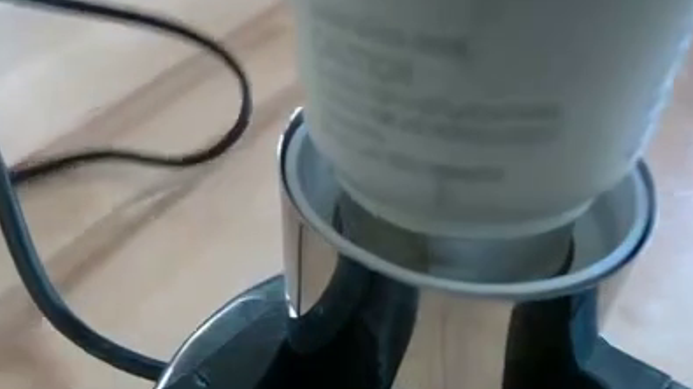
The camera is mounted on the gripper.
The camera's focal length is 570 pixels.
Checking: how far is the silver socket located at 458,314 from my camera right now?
approximately 0.060m
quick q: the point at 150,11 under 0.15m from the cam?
no
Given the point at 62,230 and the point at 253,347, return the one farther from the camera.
the point at 62,230
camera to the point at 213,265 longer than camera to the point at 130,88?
no
